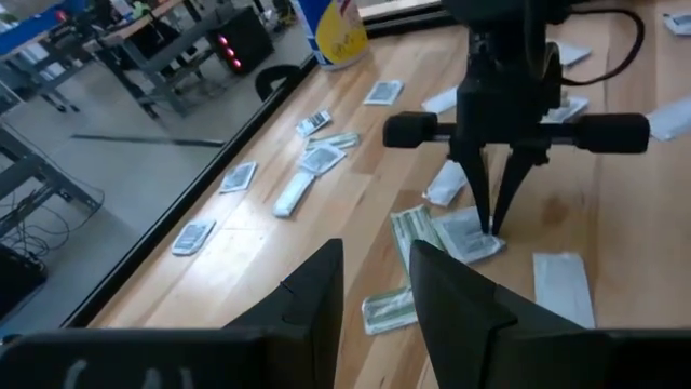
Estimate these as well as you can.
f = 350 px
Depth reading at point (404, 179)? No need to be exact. 0.4 m.
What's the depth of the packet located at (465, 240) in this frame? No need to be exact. 0.3 m.
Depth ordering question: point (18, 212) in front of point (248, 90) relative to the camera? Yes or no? Yes.
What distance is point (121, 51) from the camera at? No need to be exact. 3.5 m.
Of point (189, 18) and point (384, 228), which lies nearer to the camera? Point (384, 228).
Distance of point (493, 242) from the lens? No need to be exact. 0.3 m.
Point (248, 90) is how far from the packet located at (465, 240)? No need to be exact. 3.4 m.
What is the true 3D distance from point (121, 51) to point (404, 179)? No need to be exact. 4.1 m.
